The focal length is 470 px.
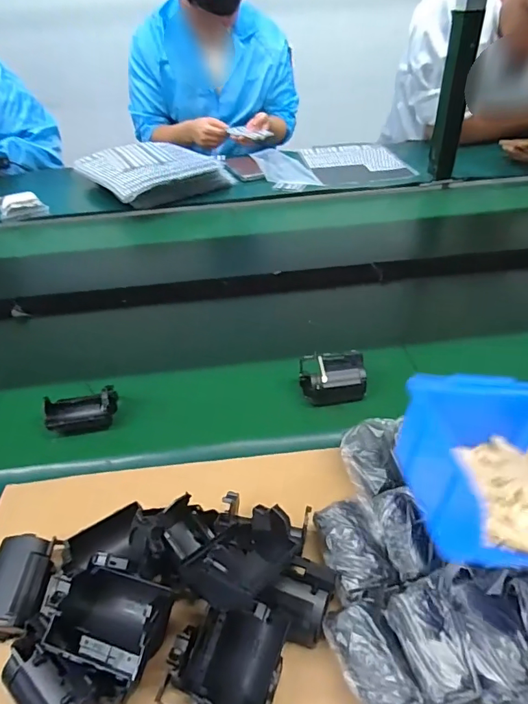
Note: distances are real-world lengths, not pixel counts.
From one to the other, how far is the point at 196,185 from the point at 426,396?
2.691 ft

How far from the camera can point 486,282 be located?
106.1cm

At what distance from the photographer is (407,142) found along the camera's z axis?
1.34 m

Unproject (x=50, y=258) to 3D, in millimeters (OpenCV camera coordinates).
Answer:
(-711, -312, 1559)

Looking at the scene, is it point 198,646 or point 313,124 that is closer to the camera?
point 198,646

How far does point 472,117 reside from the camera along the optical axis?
1.20 m

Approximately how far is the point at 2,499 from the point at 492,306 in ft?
3.39

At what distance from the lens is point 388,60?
218.9cm

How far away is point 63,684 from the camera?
0.947 ft

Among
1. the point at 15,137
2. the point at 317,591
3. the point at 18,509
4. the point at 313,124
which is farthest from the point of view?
the point at 313,124

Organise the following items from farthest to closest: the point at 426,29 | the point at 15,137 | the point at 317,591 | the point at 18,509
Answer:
the point at 15,137 → the point at 426,29 → the point at 18,509 → the point at 317,591

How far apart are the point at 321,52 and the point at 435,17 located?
1.38 meters

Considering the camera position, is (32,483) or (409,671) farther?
(32,483)

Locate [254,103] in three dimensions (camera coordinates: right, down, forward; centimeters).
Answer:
(-2.8, -74.9, 141.3)

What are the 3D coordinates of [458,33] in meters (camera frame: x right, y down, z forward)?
(0.355, -0.580, 0.854)

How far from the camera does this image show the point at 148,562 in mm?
332

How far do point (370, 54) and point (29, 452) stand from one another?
2403mm

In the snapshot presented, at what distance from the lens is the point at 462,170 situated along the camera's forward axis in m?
1.09

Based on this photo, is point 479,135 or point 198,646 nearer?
point 198,646

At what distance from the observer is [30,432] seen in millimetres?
507

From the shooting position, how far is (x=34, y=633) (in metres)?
0.31

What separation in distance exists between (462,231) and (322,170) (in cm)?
38.0

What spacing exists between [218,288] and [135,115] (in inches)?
39.43
